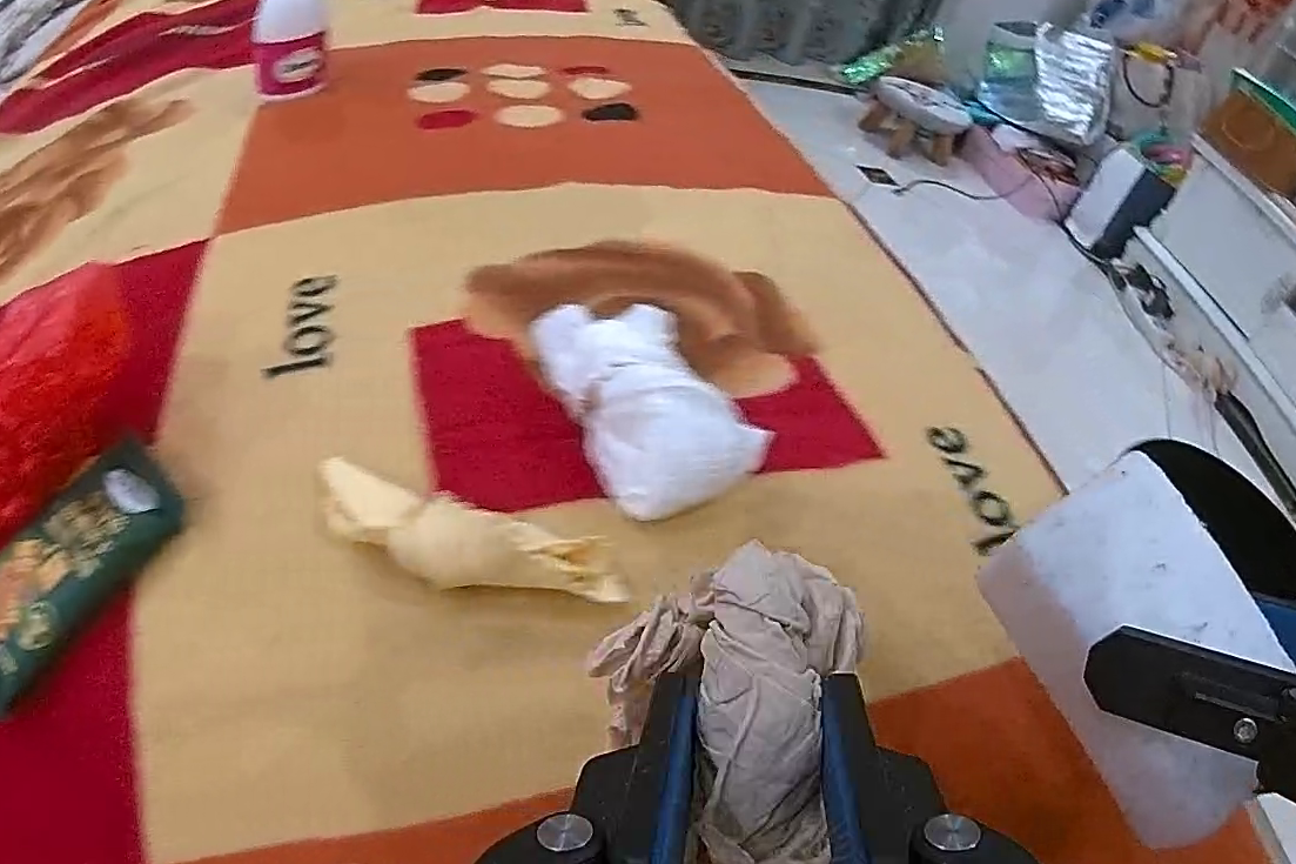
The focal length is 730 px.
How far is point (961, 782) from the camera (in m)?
0.193
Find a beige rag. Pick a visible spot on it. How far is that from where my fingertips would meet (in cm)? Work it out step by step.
Where the fingertips would meet: pixel (753, 714), depth ≈ 13.1 cm
Beige rag: pixel (454, 544), depth ≈ 17.7 cm
Ahead = object depth − fingertip depth = 17.7 − 13.1 = 4.6 cm
Right of the fingertips ≈ -7.8 cm
Down from the fingertips ≈ -3.0 cm
Distance = √(ahead² + right² + down²) = √(4.6² + (-7.8)² + (-3.0)²) = 9.5 cm
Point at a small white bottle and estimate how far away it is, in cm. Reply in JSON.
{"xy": [290, 19], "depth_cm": 28.4}
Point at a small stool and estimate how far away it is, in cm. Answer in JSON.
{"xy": [904, 109], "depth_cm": 162.7}
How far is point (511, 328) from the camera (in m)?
0.250
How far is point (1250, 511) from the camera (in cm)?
37.0
